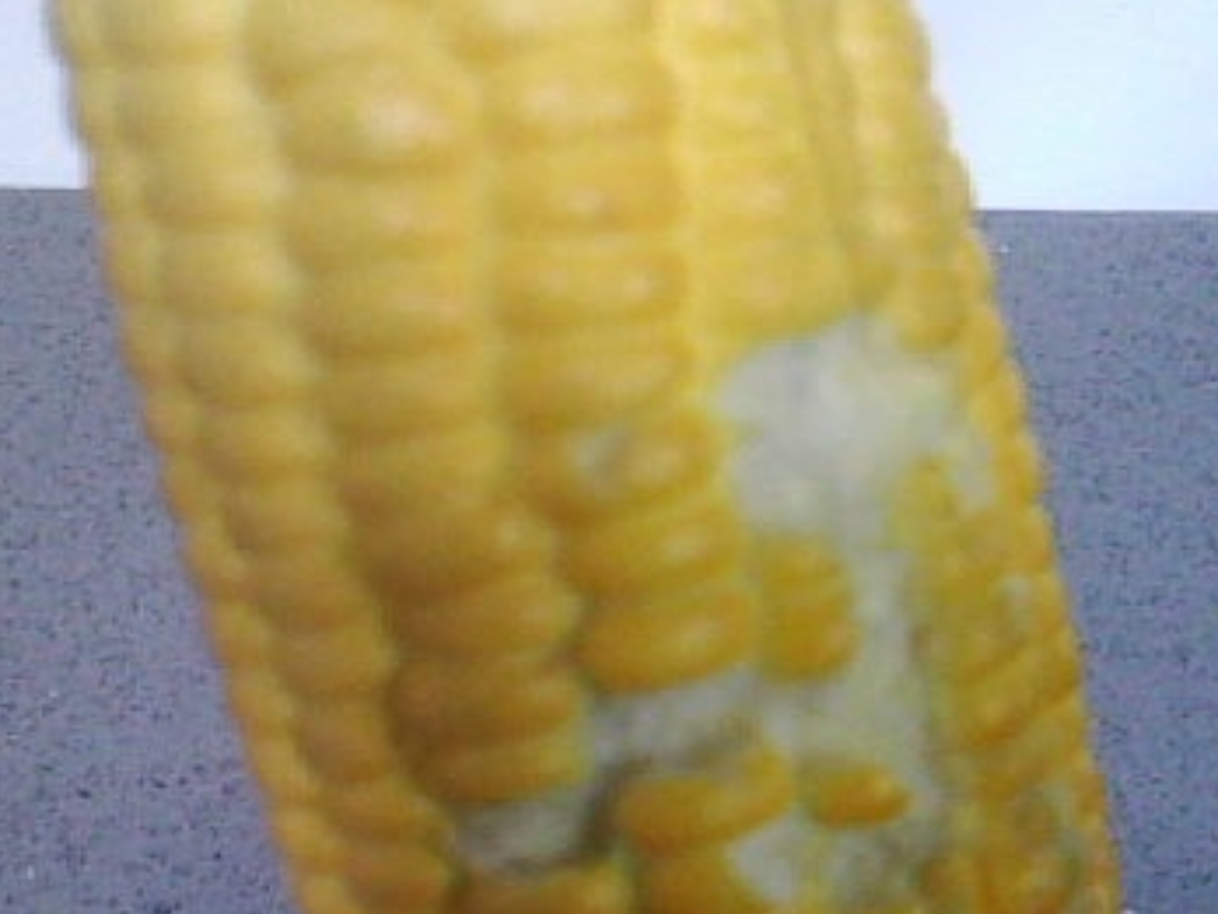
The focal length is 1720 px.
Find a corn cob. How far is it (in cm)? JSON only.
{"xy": [551, 278], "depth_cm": 7.4}
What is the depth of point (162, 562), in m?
0.493
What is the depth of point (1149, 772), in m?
0.462
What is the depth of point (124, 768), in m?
0.455
